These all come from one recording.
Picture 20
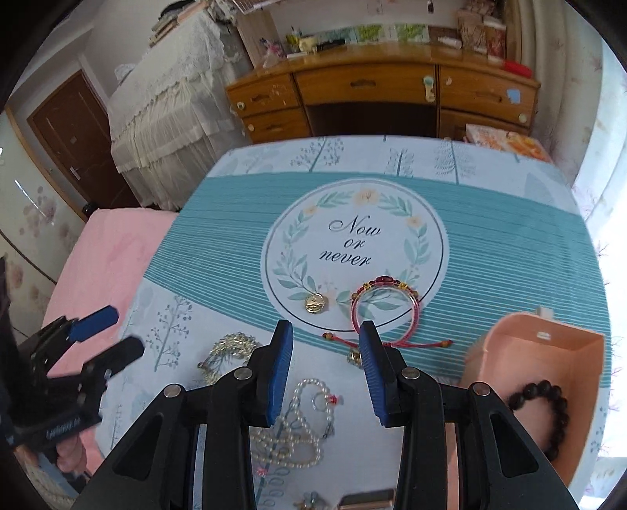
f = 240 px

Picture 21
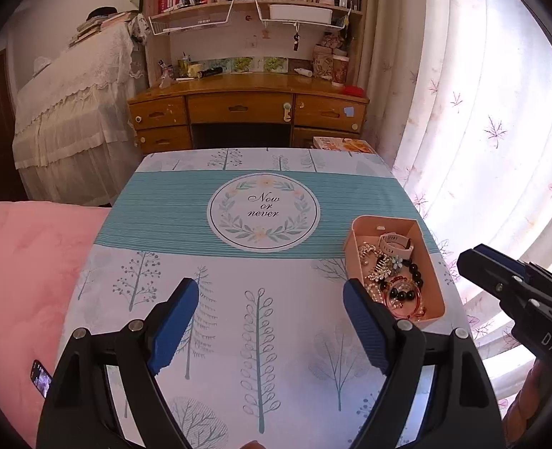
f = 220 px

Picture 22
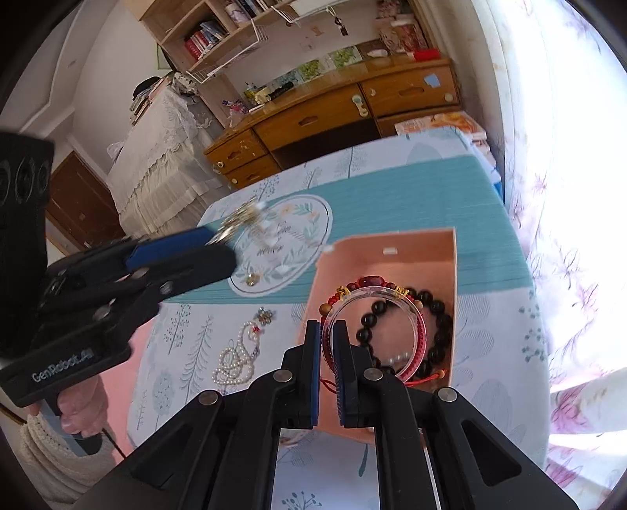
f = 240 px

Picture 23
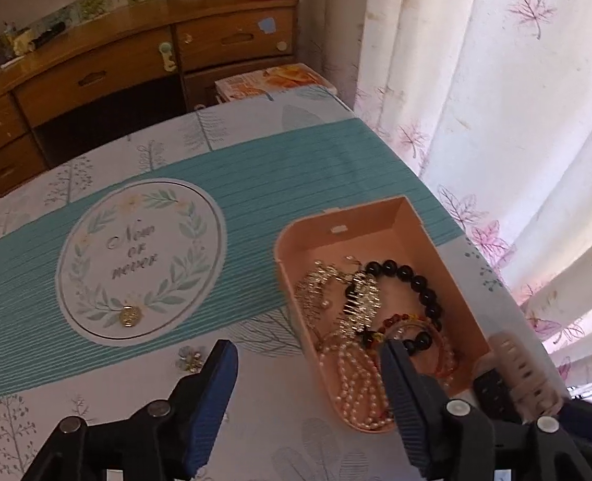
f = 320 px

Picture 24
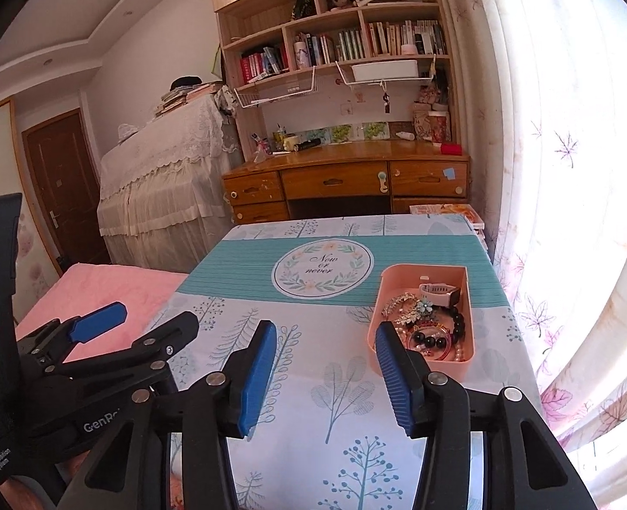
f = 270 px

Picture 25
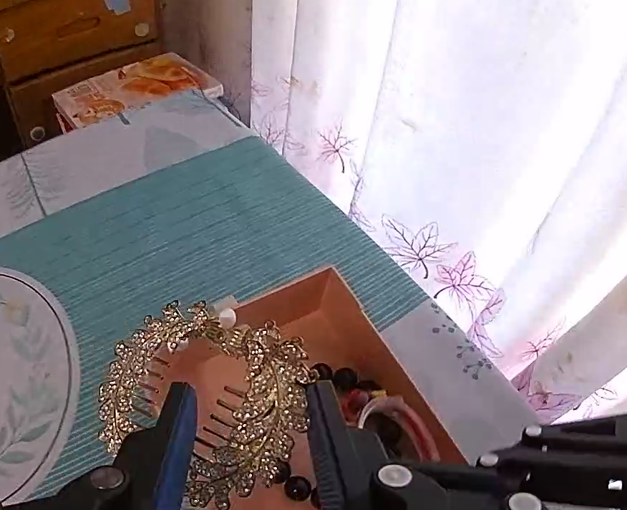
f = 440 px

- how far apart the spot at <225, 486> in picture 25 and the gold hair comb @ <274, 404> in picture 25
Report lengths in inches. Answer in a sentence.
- My estimate is 1.3 inches.
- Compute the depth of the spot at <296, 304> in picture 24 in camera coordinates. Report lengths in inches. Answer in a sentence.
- It's about 16.9 inches away.
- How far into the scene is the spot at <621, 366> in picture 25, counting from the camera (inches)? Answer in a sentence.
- The camera is 11.4 inches from the spot at <621, 366> in picture 25.
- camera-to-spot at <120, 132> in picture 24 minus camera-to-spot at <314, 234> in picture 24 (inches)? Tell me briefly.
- About 34.4 inches further away.
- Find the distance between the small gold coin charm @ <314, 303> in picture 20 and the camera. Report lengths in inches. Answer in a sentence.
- The small gold coin charm @ <314, 303> in picture 20 sits about 8.5 inches away.
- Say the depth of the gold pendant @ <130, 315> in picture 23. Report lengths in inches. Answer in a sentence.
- The gold pendant @ <130, 315> in picture 23 sits about 10.1 inches away.
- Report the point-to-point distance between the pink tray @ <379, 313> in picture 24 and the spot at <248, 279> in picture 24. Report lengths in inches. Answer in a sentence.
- They're about 11.3 inches apart.
